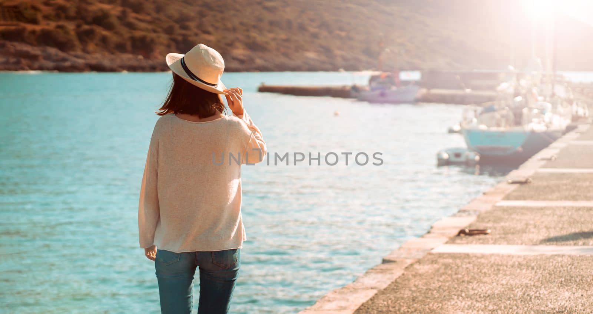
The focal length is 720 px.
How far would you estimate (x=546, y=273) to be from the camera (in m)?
6.55

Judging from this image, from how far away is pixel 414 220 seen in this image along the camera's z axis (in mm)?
17203

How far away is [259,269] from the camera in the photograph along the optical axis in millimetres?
12414

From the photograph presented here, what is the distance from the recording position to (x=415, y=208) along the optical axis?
762 inches

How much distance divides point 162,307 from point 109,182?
2396cm

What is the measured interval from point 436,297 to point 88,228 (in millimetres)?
12857

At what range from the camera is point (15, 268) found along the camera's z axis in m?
13.7

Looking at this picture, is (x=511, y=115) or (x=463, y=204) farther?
(x=511, y=115)

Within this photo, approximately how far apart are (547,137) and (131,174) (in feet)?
54.4

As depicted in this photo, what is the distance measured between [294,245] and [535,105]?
18286mm

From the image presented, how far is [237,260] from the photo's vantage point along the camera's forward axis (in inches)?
134

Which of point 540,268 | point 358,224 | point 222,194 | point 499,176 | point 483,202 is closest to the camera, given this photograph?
point 222,194

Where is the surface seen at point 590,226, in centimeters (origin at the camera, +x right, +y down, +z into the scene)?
(356, 84, 872)

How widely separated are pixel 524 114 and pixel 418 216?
12.8 m

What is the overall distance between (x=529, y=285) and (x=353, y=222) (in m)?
11.0

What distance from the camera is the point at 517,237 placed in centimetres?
827

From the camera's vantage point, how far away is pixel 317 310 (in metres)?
5.89

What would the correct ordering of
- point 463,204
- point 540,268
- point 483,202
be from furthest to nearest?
1. point 463,204
2. point 483,202
3. point 540,268

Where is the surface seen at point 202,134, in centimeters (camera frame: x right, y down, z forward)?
(-43, -10, 329)

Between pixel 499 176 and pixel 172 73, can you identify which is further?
pixel 499 176

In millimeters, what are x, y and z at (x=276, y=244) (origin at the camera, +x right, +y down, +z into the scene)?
(-394, 1744, 14344)

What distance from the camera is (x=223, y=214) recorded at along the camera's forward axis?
3359mm

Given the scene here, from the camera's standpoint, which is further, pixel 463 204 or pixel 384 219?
pixel 463 204
